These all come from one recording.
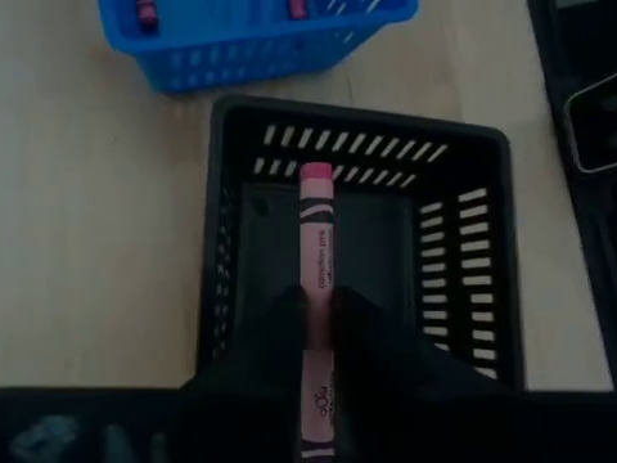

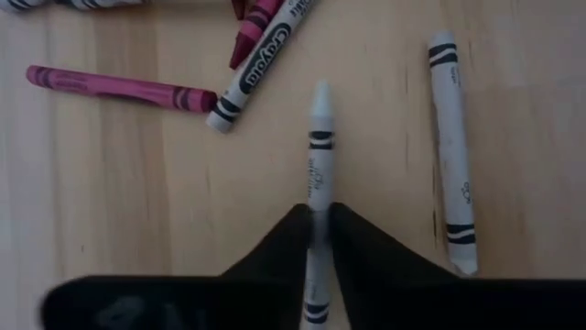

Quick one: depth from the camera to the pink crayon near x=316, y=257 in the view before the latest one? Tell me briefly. Roughly 107 millimetres.
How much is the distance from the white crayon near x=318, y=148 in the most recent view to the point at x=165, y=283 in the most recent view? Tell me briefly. Straight line: 76 millimetres.
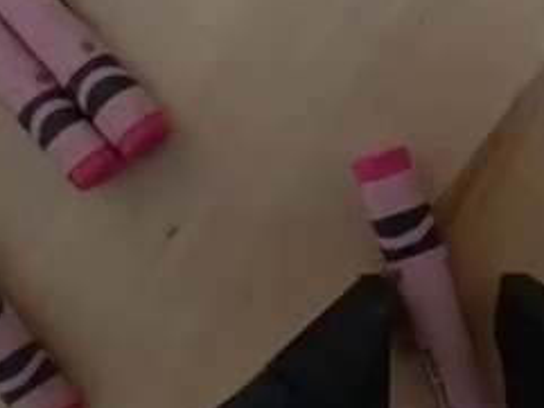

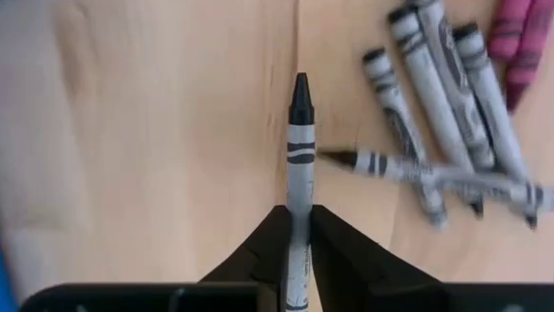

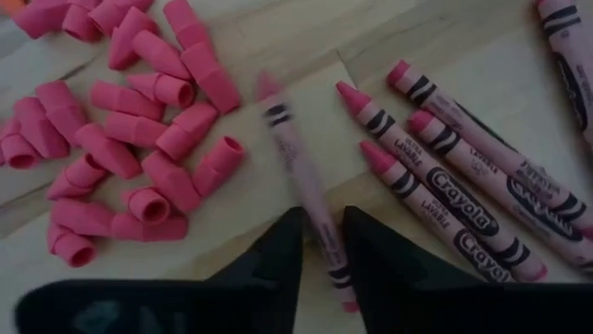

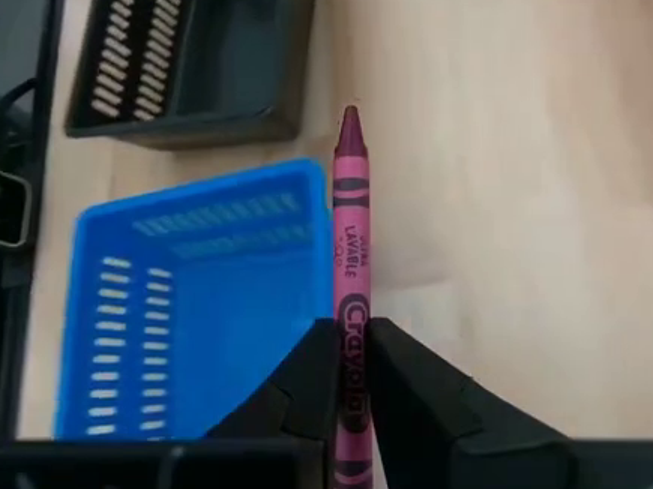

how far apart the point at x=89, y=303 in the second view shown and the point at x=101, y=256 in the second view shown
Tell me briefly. roughly 101 millimetres
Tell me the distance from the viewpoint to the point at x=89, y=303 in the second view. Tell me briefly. Somewhere near 34 millimetres.
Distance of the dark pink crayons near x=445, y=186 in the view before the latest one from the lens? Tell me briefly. Maybe 101 millimetres.
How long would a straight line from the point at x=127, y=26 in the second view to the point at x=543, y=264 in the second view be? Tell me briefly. It's about 172 millimetres.
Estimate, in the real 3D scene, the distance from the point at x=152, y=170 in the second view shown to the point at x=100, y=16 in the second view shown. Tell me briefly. 65 millimetres or so.
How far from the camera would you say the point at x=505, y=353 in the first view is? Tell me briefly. Its depth is about 154 millimetres.
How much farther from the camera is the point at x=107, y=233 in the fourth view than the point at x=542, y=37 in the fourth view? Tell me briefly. About 38 millimetres.
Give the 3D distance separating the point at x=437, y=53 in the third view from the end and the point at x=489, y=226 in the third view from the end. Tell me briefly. Around 81 millimetres.
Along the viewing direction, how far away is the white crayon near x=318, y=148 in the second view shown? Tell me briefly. I'd say 103 millimetres.
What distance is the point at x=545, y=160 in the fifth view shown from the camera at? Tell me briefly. Depth: 101 millimetres.
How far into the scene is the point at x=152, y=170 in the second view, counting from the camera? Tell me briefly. I'd estimate 115 millimetres.
